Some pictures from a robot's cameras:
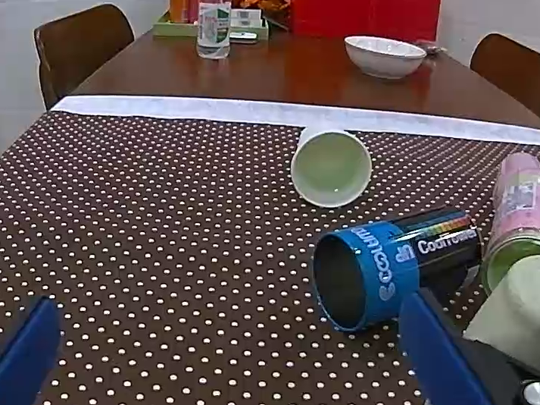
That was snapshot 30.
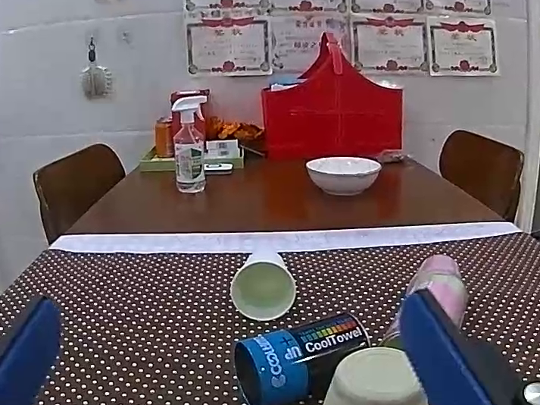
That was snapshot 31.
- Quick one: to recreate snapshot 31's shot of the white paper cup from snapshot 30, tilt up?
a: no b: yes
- b
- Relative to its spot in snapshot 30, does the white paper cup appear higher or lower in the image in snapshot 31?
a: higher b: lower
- b
